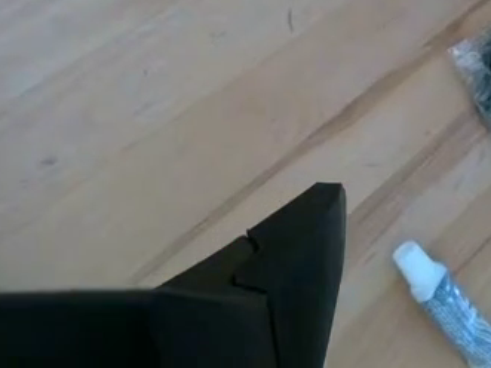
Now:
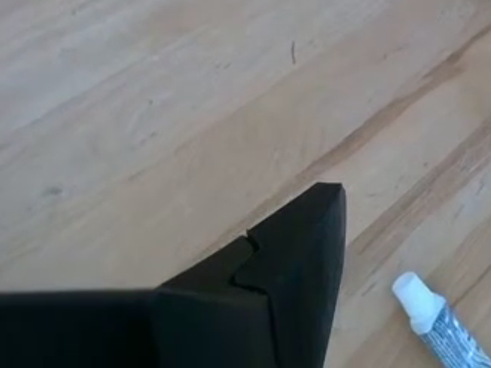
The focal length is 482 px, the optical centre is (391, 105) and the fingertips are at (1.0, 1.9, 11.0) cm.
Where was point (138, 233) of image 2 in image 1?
[135, 205]
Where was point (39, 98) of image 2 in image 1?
[31, 67]
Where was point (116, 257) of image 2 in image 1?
[113, 229]
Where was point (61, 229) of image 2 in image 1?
[58, 200]
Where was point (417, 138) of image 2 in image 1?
[417, 108]
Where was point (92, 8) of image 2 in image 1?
out of view
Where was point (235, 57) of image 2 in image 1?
[230, 25]
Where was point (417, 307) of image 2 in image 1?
[418, 276]
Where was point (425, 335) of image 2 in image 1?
[425, 303]
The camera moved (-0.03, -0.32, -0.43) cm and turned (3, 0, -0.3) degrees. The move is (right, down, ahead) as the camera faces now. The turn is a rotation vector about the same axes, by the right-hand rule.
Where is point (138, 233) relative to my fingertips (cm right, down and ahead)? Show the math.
In image 1: (135, 205)
Lens distortion: small
Corrected for the turn = (135, 205) rotated by (-3, 0, 0.3) degrees = (131, 230)
Disparity in x = 131 - 138 = -7 px, too small to triangulate
Depth ~ 22.5 cm
Right of the camera = (x - centre x) * depth / focal length = (138 - 391) * 22.5 / 482 = -11.8 cm
Down from the camera = (y - centre y) * depth / focal length = (233 - 105) * 22.5 / 482 = 6.0 cm
Offset = (right, down, depth) - fingertips = (-11.8, 6.0, 22.5) - (1.0, 1.9, 11.0) = (-12.8, 4.1, 11.5) cm
Between the fingers? no
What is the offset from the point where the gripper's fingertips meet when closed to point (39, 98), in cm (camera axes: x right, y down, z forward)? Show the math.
In image 1: (31, 67)
Lens distortion: small
Corrected for the turn = (31, 67) rotated by (-3, 0, 0.3) degrees = (32, 90)
Disparity in y = 90 - 98 = -8 px, too small to triangulate
Depth ~ 21.7 cm
Right of the camera ~ -16.0 cm
Down from the camera ~ -0.3 cm
Offset = (right, down, depth) - fingertips = (-16.0, -0.3, 21.7) - (1.0, 1.9, 11.0) = (-17.0, -2.2, 10.7) cm
Between the fingers? no
